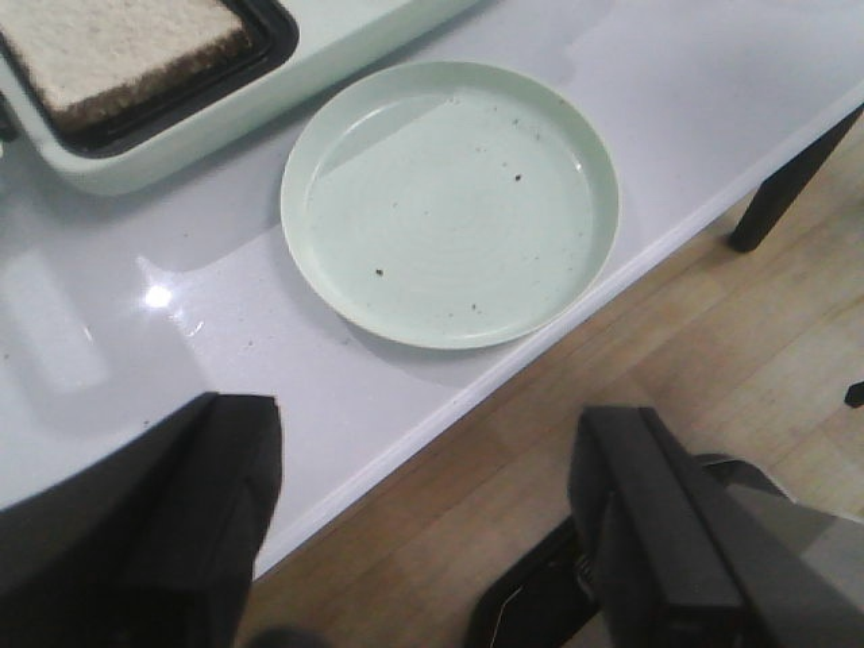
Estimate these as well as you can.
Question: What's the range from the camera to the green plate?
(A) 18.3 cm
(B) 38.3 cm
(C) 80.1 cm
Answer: (B)

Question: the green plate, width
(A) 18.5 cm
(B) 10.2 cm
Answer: (A)

